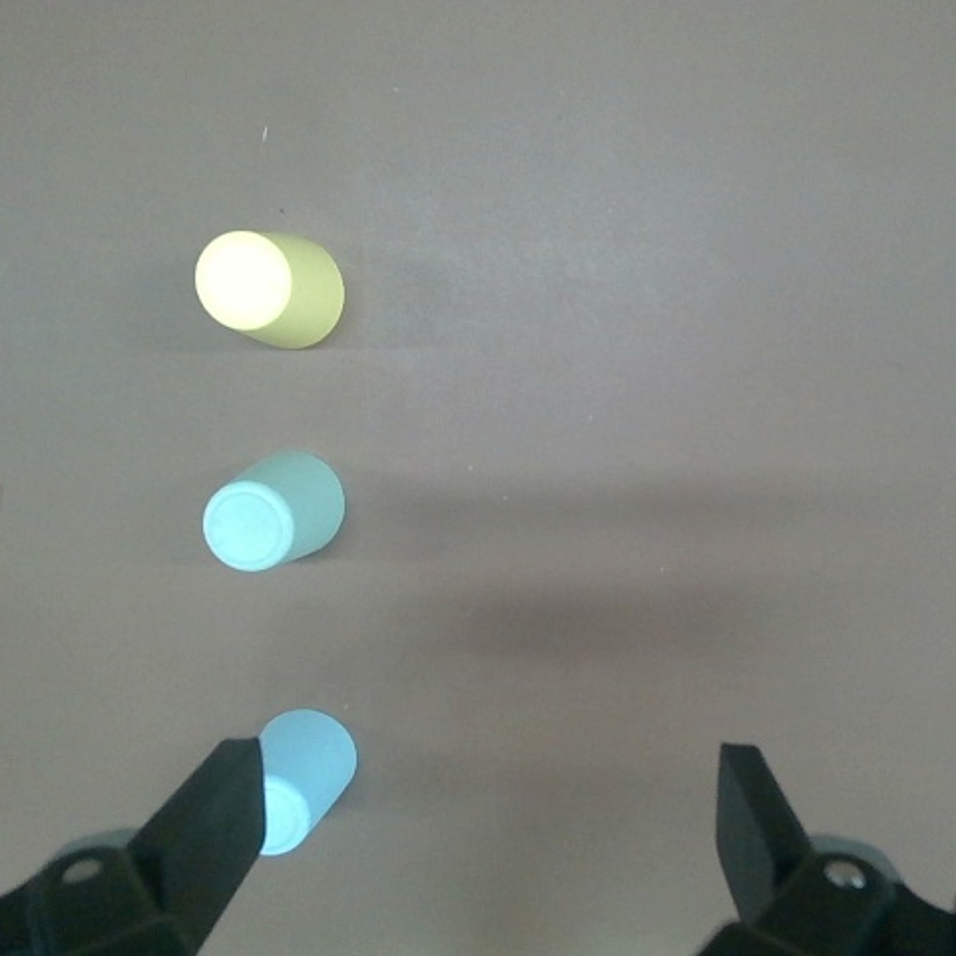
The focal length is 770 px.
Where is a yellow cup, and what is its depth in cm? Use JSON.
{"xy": [273, 287], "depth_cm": 44.5}
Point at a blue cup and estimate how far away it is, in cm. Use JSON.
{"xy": [277, 512], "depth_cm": 46.5}
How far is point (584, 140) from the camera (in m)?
0.511
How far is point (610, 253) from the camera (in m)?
0.522
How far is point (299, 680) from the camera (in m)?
0.571
